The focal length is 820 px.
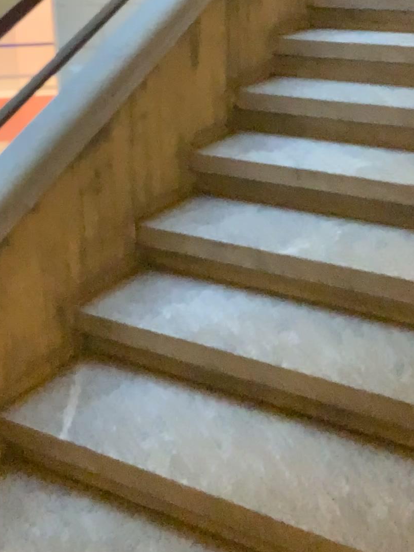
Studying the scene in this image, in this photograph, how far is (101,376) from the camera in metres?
2.30

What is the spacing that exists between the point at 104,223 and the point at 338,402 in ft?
2.85

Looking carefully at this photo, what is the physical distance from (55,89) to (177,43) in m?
0.42

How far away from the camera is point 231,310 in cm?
232

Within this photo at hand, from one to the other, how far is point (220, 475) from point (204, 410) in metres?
0.26

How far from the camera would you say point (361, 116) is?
9.17 feet

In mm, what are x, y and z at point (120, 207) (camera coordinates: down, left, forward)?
(-204, 260, 2470)

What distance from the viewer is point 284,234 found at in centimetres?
243

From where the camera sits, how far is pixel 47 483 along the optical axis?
7.00 ft

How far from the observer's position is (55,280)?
2.27 meters

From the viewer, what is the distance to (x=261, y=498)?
1.84 meters

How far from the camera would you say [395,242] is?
7.62 feet

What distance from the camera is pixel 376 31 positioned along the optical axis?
3.07 meters

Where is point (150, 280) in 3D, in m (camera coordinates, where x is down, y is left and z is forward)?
(0.01, 0.17, 2.52)

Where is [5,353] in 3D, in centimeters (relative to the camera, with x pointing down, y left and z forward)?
(19, 51, 215)
